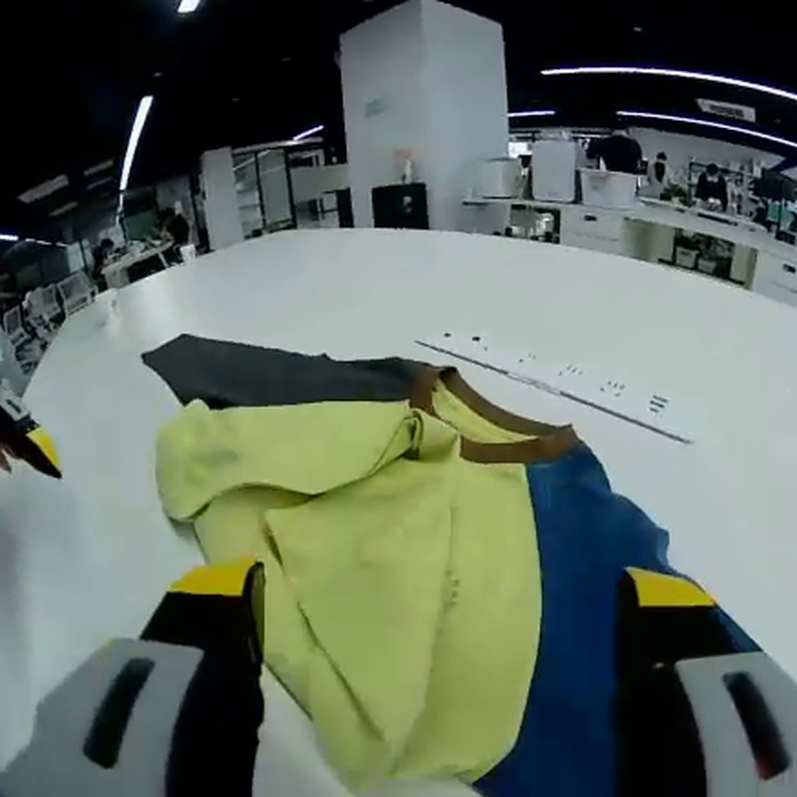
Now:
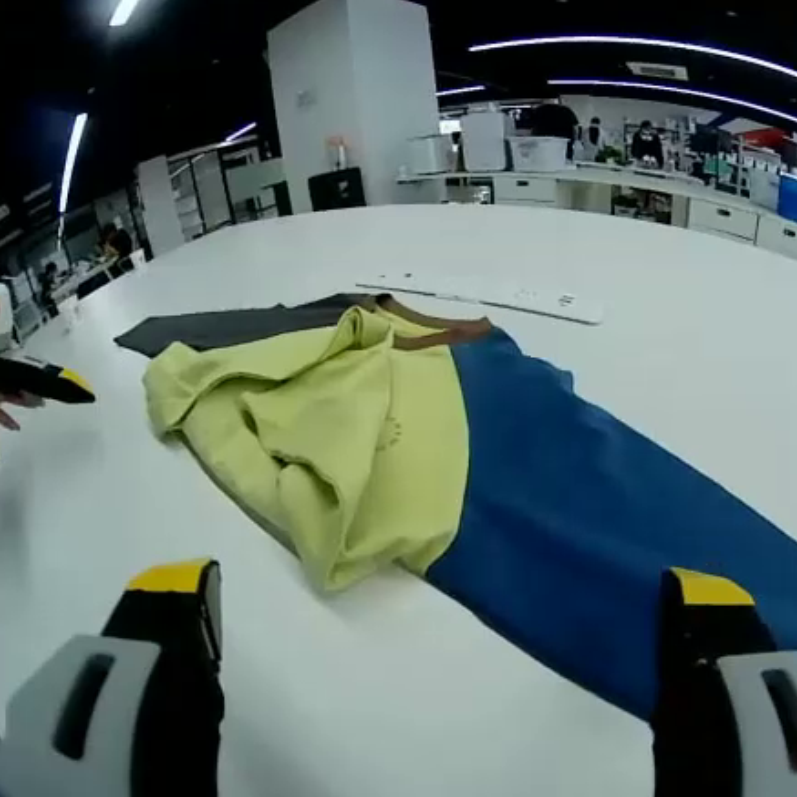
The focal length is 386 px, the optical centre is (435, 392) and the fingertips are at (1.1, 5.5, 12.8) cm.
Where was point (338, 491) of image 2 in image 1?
[381, 725]
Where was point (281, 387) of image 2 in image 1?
[317, 501]
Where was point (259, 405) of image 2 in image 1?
[287, 531]
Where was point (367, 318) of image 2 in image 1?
[428, 424]
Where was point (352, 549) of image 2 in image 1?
[395, 775]
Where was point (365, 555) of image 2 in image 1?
[406, 771]
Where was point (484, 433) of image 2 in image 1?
[559, 610]
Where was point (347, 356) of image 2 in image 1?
[401, 471]
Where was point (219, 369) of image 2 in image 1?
[240, 465]
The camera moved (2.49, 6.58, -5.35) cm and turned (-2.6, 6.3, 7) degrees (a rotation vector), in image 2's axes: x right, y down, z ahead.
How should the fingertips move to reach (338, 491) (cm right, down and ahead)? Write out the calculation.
Same point in image 1: (381, 725)
Lens distortion: too large to triangulate
Estimated depth ≈ 13.9 cm
Right of the camera ≈ -3.7 cm
Down from the camera ≈ 3.7 cm
From the fingertips = (right, down, depth) - fingertips = (-3.7, 3.7, 13.9) - (1.1, 5.5, 12.8) = (-4.8, -1.8, 1.1) cm
Would the fingertips close on that exact spot? maybe
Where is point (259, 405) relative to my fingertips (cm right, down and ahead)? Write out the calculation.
Same point in image 1: (287, 531)
Lens distortion: too large to triangulate
Estimated depth ≈ 23.2 cm
Right of the camera ≈ -11.4 cm
Down from the camera ≈ 0.9 cm
From the fingertips = (right, down, depth) - fingertips = (-11.4, 0.9, 23.2) - (1.1, 5.5, 12.8) = (-12.5, -4.6, 10.4) cm
Would the fingertips close on that exact spot? no
